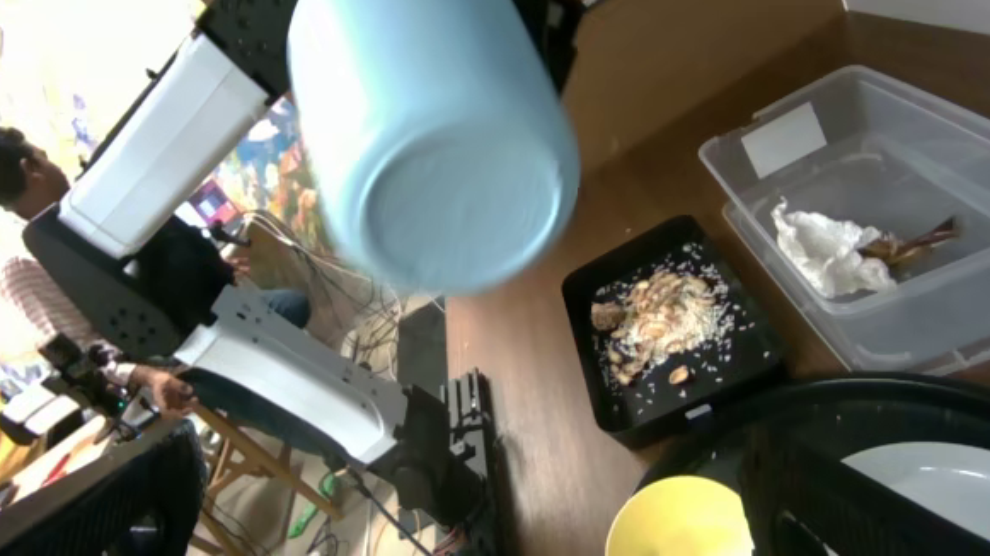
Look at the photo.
Would the pale round plate near (955, 478) be too far for the gripper if its fingertips can move just 8.9 in?
A. Yes
B. No
A
For the pale round plate near (955, 478), the stationary target, which direction must the yellow bowl near (682, 515) be moved horizontally in the image?
A. right
B. left
A
Considering only vertical motion in the image, which direction moves the gripper toward the yellow bowl near (682, 515)?
A. up
B. down
B
